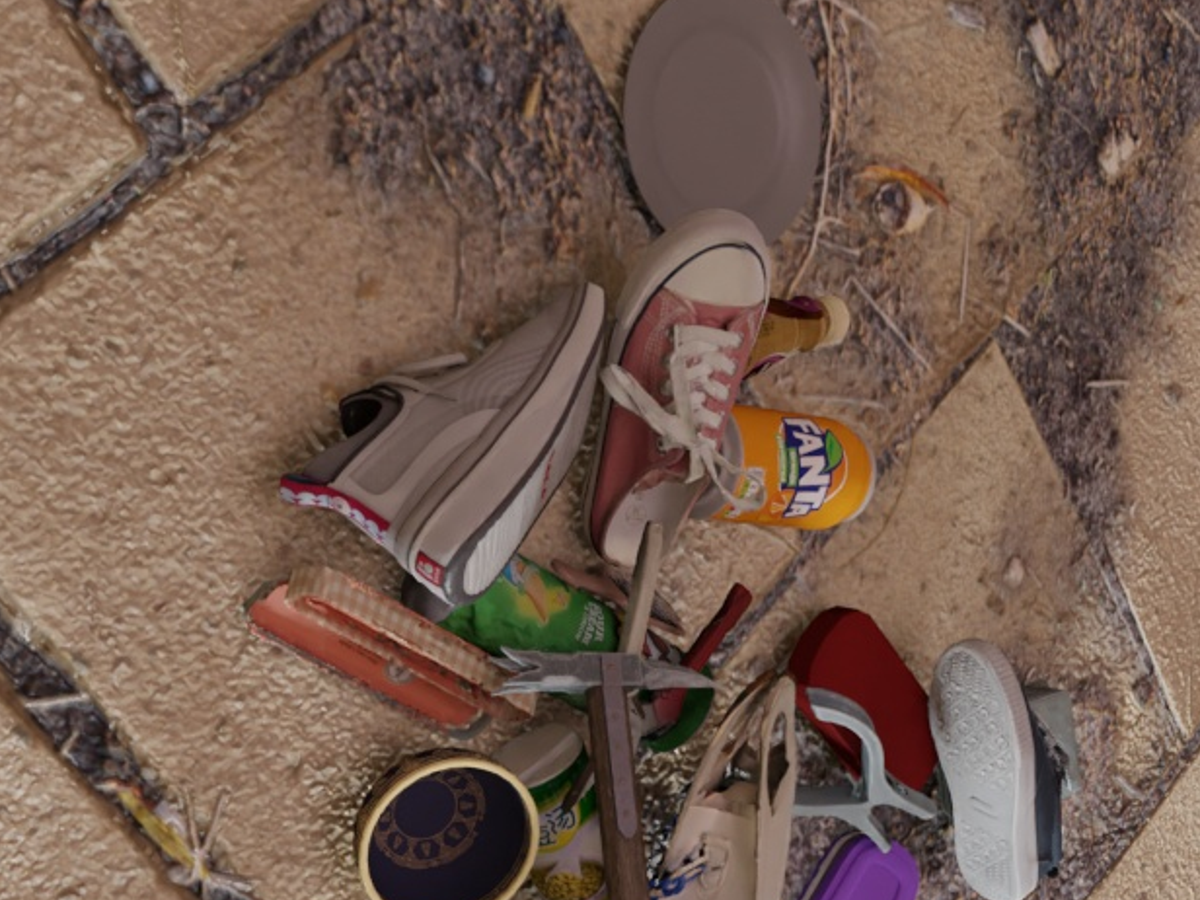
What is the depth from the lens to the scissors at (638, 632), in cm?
112.3
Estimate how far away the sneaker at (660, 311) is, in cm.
110.1
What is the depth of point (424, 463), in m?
1.002
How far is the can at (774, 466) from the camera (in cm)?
122.0
